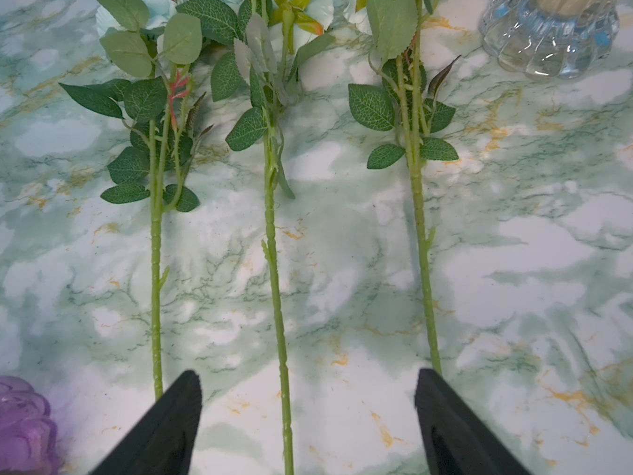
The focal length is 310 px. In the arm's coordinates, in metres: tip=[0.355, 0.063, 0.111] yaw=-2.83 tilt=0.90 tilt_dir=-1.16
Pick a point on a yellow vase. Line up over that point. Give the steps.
Yellow vase: pixel (552, 31)
Where the gripper would land: (322, 376)
Gap right in the image ≈ 0.175 m
Gap up in the image ≈ 0.216 m
Image right, in the arm's axes = (cos(yaw), sin(yaw)) = (cos(-2.83), sin(-2.83)) = (-0.952, -0.307)
Image up, in the arm's axes = (-sin(yaw), cos(yaw)) = (0.307, -0.952)
Move = gap right × image right + gap up × image up = 0.175 × (-0.952, -0.307) + 0.216 × (0.307, -0.952) = (-0.100, -0.259) m
Target = tip + move = (0.355, 0.063) + (-0.100, -0.259) = (0.255, -0.196) m
Length of the move = √((-0.100)² + (-0.259)²) = 0.278 m
Lined up before the move (within 0.02 m)? 0.278 ≥ 0.02, so no
